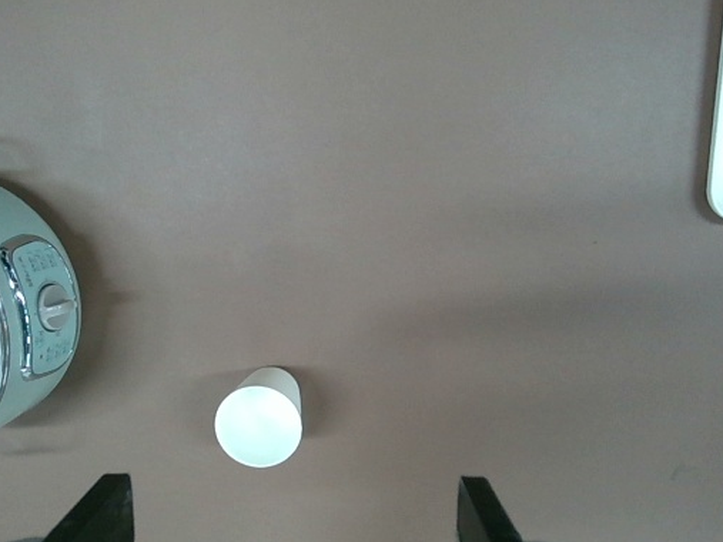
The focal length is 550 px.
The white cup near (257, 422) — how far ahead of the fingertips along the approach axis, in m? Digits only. 0.313
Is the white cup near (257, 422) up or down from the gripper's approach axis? down
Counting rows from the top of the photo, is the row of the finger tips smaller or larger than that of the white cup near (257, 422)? larger
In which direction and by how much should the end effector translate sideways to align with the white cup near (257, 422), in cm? left: 5.3
